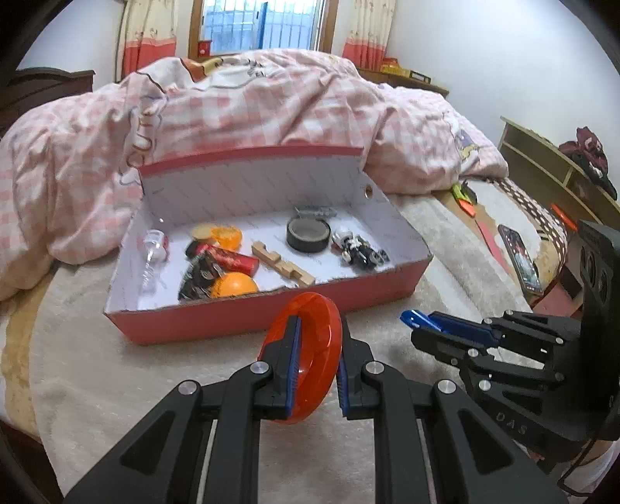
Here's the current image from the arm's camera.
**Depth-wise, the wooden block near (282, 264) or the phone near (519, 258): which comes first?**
the wooden block

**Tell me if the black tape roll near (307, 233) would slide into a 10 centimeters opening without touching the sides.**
yes

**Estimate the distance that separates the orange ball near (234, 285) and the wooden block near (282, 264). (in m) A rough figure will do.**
about 0.07 meters

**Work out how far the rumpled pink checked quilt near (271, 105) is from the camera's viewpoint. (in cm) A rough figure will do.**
about 26 centimeters

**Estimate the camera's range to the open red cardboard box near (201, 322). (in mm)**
about 155 millimeters

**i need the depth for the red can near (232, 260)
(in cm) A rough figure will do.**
about 22 centimeters

